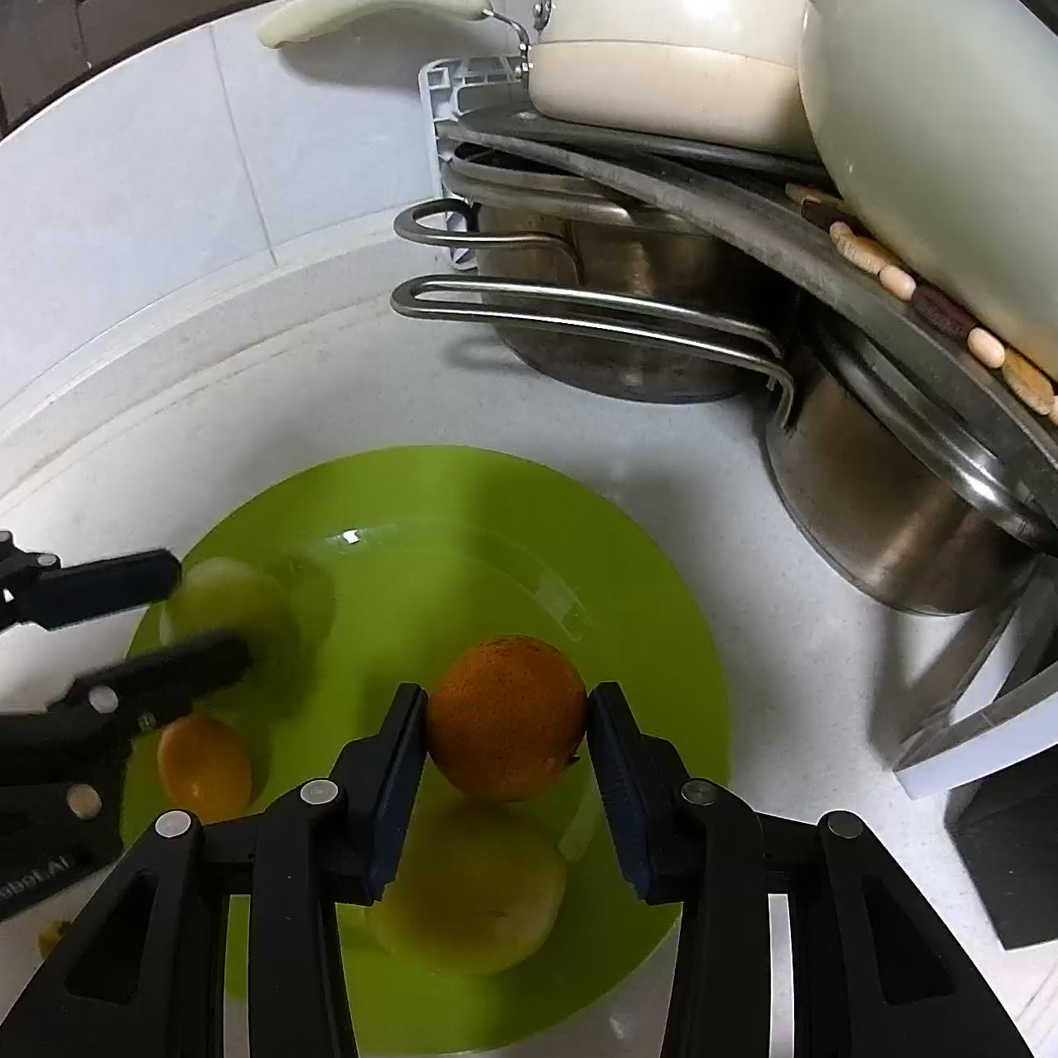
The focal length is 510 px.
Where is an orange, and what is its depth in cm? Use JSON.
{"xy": [505, 718], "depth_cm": 10.2}
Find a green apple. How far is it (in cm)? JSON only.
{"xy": [230, 603], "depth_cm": 14.1}
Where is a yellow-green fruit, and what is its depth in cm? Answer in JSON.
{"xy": [468, 891], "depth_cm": 9.3}
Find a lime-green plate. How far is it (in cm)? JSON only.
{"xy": [468, 505], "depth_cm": 19.7}
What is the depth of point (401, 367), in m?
0.28
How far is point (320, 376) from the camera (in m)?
0.28
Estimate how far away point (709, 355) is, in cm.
17.0
